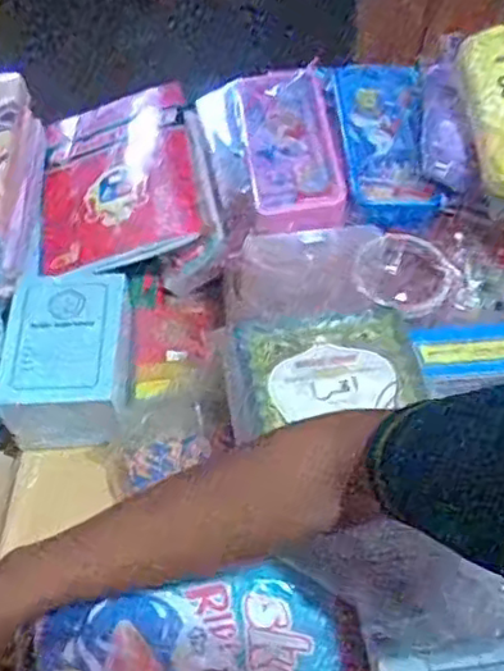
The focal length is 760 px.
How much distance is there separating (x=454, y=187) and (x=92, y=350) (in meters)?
0.37

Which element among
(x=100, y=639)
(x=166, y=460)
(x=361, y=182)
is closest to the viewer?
(x=100, y=639)

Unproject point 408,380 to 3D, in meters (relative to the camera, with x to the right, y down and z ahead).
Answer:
(0.127, 0.038, 0.622)

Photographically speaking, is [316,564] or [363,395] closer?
[316,564]

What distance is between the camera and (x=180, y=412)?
2.265ft

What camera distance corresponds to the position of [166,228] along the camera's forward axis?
81.2 cm

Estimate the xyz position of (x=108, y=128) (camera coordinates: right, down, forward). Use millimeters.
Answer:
(-165, -235, 900)

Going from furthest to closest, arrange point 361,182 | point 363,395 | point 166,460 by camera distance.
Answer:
point 361,182 > point 166,460 > point 363,395

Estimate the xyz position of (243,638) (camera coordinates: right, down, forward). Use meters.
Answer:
(-0.006, 0.214, 0.521)

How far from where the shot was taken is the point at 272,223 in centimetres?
76.7

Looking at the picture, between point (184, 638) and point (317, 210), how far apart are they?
421mm

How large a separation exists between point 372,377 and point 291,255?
5.67 inches

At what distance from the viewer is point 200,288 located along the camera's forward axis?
2.729 ft

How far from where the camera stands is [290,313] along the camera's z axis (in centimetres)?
75.3

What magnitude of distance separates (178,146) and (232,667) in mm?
567

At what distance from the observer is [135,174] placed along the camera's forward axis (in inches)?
33.57

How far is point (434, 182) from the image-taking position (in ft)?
2.42

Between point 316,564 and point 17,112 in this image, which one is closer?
point 316,564

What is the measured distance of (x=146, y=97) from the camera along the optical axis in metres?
0.94

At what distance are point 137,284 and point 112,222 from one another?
71 mm

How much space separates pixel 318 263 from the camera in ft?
2.31

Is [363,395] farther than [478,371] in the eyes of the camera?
No

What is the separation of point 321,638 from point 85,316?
363 mm
